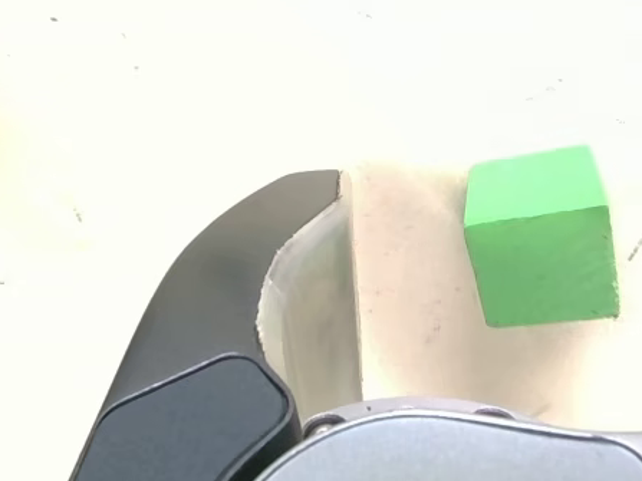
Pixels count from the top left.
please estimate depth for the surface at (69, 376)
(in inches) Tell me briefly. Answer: I'd estimate 12.9 in.
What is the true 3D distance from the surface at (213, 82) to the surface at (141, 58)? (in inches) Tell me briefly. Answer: roughly 1.1 in
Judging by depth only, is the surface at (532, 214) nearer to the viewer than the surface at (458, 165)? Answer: Yes.
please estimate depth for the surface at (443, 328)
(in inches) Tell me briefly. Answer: The depth is 9.3 in.
